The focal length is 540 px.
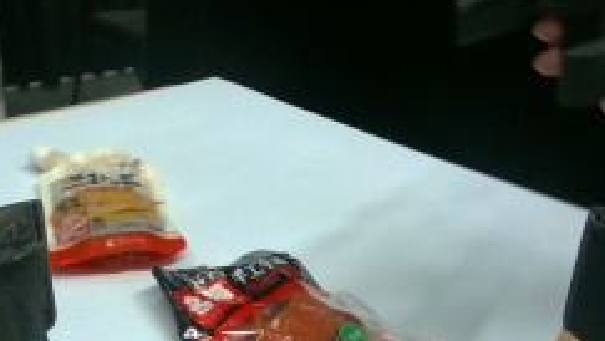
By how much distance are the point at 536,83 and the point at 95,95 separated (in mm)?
1885

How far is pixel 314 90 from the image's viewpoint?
4.699ft

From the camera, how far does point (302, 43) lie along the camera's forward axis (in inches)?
56.01

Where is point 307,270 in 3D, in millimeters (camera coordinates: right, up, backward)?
(3, -70, -377)

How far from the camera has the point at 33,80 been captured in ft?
7.558

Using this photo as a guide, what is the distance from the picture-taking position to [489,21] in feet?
1.018

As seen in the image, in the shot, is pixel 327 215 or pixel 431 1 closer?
pixel 327 215

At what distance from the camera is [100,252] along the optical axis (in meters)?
0.328

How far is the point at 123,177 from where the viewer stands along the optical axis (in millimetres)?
432

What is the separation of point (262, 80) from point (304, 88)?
0.149 metres

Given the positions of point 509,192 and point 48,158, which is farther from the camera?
point 509,192

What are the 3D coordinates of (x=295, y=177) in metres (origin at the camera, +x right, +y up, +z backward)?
(-0.008, -0.007, -0.508)

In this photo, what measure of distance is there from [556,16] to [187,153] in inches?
13.07

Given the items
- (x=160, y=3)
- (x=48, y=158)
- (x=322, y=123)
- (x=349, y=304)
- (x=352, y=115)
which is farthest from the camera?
(x=160, y=3)

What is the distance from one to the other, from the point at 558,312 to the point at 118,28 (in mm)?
1731

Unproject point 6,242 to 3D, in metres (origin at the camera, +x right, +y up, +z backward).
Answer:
(-0.042, -0.010, -0.073)

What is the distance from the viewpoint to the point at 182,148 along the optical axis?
52.9cm

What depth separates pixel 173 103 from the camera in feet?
2.090

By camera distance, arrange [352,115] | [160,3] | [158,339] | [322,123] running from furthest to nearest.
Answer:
1. [160,3]
2. [352,115]
3. [322,123]
4. [158,339]

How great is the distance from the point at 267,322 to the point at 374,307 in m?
0.090

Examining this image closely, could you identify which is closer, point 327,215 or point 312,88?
point 327,215

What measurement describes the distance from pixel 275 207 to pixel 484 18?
0.218 m

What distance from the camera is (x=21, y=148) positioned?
1.552 feet
